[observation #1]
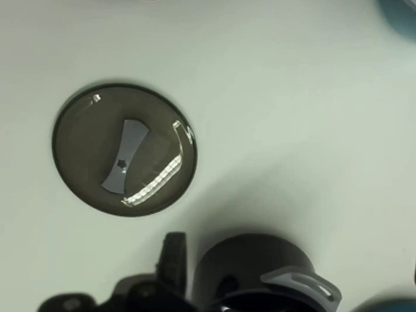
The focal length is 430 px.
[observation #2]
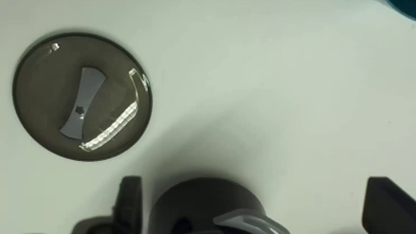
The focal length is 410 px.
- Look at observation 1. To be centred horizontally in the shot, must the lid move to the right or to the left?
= right
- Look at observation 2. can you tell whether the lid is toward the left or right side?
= left
